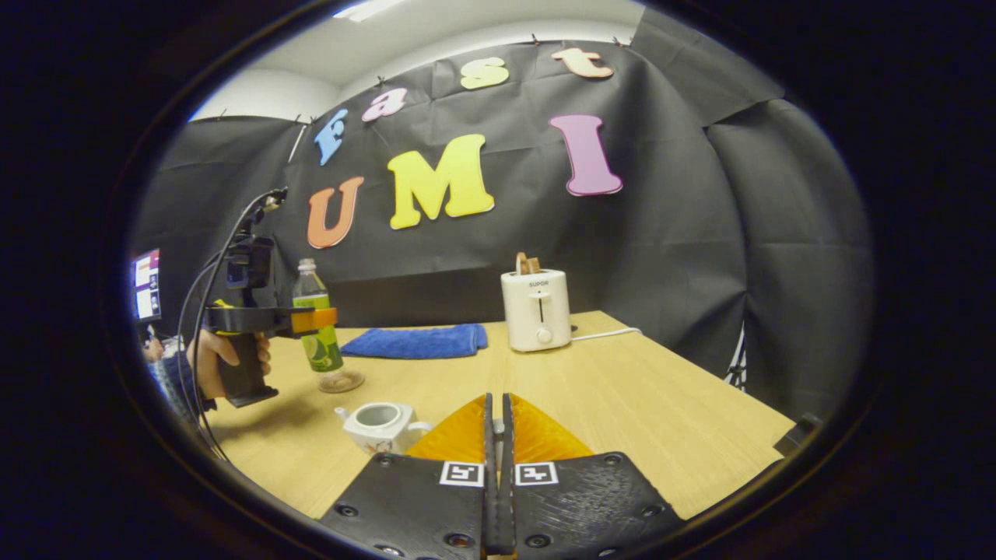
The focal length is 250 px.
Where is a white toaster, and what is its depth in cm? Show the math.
Location: (536, 309)
Opposite edges: (505, 313), (568, 307)
Size in pixels = sqrt((568 - 505)^2 + (313 - 307)^2) = 63 px
Physical size: about 12.3 cm
Distance from the camera = focal length * physical size / size in pixels = 250 * 12.3 / 63 = 48.8 cm
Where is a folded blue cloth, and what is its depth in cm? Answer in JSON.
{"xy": [417, 340], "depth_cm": 55.3}
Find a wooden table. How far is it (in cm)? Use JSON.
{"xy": [661, 405], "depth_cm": 21.1}
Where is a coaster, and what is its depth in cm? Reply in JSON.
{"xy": [344, 382], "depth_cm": 33.2}
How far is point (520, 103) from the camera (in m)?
0.639
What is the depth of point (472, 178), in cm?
68.1
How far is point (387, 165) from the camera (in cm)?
74.0
